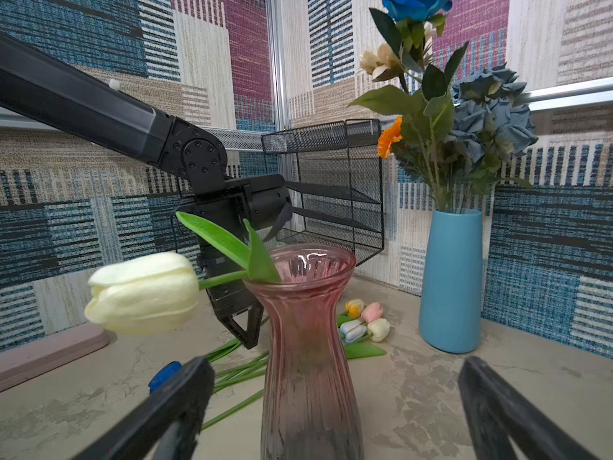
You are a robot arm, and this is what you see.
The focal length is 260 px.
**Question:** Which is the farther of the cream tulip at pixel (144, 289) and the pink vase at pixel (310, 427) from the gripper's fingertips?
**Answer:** the pink vase

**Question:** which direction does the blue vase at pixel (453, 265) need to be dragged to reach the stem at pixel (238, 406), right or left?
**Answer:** left

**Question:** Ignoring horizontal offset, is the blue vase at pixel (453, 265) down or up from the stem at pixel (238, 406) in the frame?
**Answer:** up

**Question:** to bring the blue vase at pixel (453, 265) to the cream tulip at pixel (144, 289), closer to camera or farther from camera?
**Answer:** closer

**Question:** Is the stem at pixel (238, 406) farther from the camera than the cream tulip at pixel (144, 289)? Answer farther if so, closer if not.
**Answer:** farther

